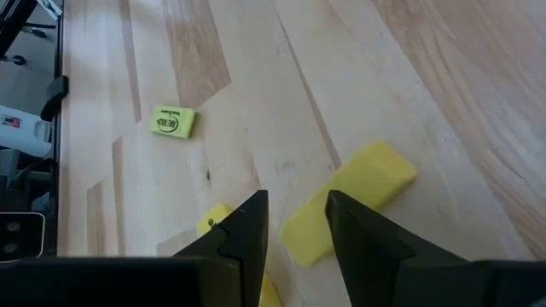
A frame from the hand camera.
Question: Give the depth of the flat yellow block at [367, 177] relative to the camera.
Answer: It's roughly 4.4 in from the lens.

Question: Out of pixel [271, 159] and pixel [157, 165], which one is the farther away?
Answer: It's pixel [157, 165].

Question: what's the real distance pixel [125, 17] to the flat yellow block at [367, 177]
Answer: Around 11.4 in, point to point.

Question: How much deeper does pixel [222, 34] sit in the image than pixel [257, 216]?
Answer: Pixel [222, 34] sits 4.2 in further back.

